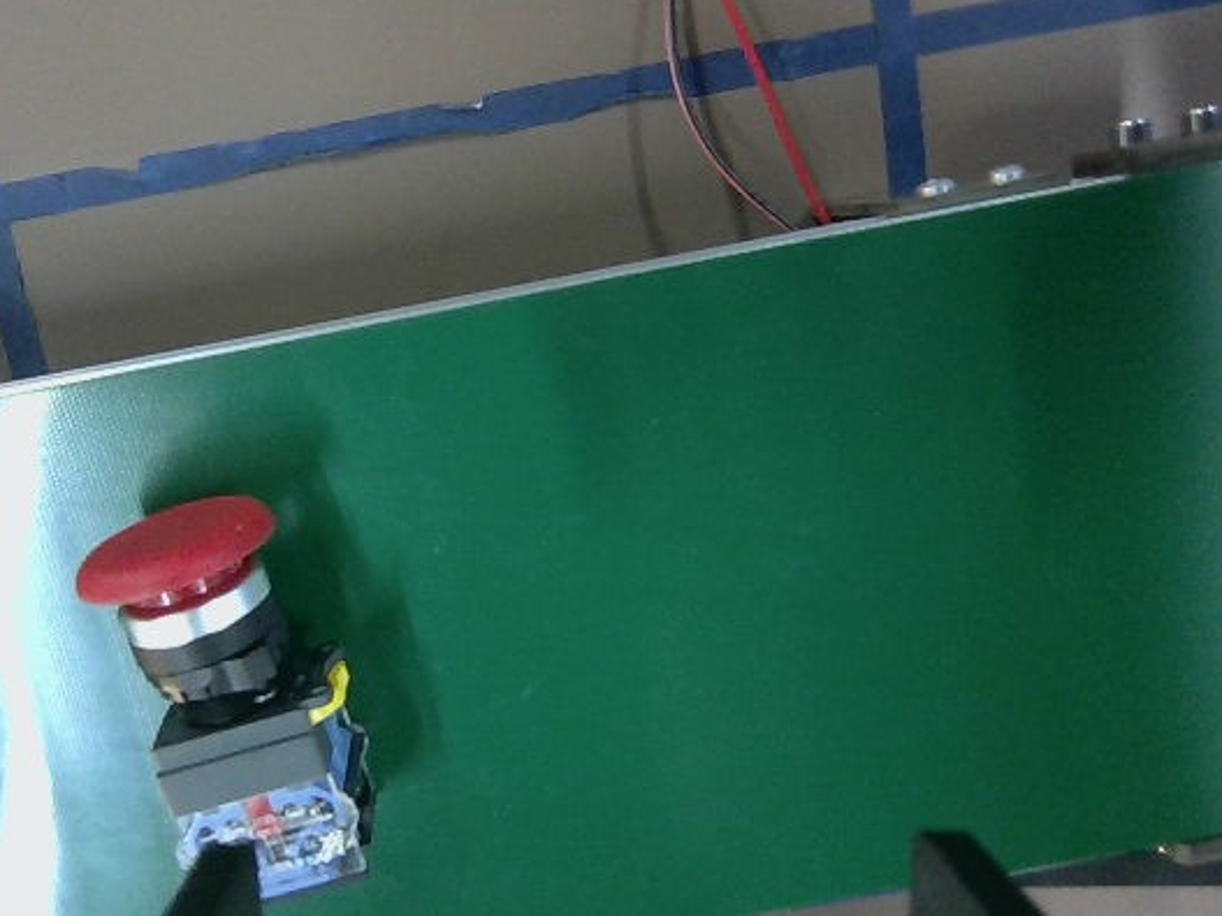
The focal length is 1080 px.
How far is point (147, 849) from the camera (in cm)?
24.2
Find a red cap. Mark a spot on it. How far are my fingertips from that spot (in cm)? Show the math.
Where the fingertips would meet: at (577, 859), depth ≈ 16.0 cm
Red cap: at (186, 553), depth ≈ 20.1 cm
Ahead = object depth − fingertip depth = 20.1 − 16.0 = 4.1 cm
Right of the fingertips ≈ -7.0 cm
Down from the fingertips ≈ -4.2 cm
Straight-line distance = √(ahead² + right² + down²) = √(4.1² + (-7.0)² + (-4.2)²) = 9.1 cm
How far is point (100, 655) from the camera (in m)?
0.234
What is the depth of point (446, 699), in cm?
23.6
